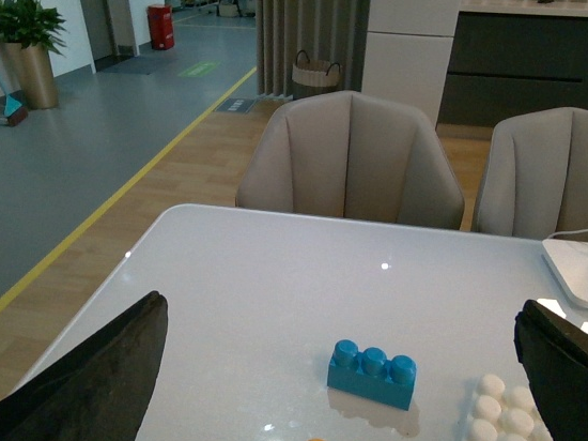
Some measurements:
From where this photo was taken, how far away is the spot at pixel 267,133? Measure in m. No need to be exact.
0.91 metres
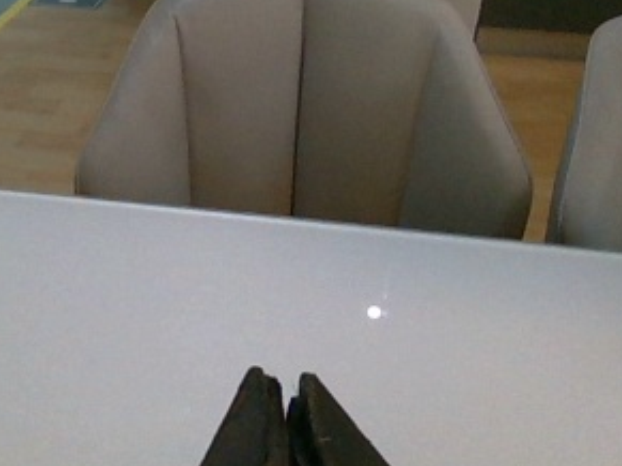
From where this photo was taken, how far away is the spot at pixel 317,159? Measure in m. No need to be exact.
0.92 metres
